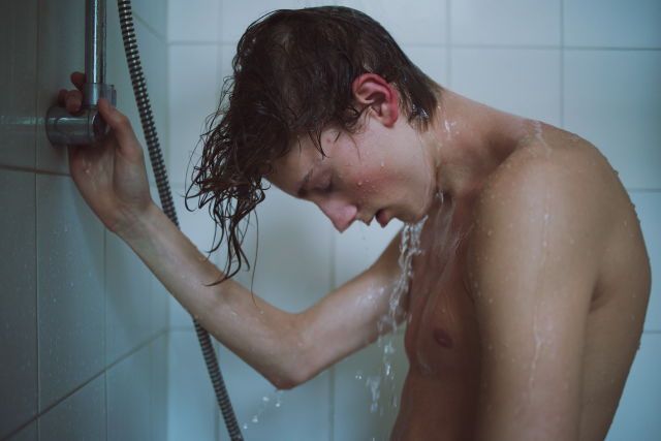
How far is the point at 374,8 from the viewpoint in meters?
1.25

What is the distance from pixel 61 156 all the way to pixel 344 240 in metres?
0.66

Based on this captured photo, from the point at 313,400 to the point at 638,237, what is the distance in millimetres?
775

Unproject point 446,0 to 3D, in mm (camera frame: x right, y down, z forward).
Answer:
(240, -455, 1264)

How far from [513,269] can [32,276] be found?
0.52m

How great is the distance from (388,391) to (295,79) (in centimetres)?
80

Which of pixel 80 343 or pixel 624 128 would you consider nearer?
pixel 80 343

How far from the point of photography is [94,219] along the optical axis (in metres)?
0.87

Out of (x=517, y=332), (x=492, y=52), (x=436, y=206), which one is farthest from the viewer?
(x=492, y=52)

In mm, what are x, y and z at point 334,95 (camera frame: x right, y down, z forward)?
(4, -154, 755)

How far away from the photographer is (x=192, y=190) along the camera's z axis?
126cm

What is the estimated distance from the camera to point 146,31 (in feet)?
3.60

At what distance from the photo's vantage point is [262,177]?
79 cm

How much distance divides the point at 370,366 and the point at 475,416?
0.56 m

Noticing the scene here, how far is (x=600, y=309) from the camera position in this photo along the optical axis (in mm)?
708

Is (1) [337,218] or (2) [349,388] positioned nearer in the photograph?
(1) [337,218]

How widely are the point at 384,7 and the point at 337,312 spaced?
64 centimetres

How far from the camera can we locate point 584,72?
129 cm

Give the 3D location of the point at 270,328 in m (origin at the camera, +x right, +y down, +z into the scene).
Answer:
(-0.09, 0.17, 0.96)

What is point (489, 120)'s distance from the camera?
794 mm

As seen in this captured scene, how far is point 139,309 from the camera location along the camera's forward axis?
110 cm

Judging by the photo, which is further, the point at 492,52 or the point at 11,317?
the point at 492,52

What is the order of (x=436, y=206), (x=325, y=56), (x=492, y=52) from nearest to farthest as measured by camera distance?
(x=325, y=56) < (x=436, y=206) < (x=492, y=52)
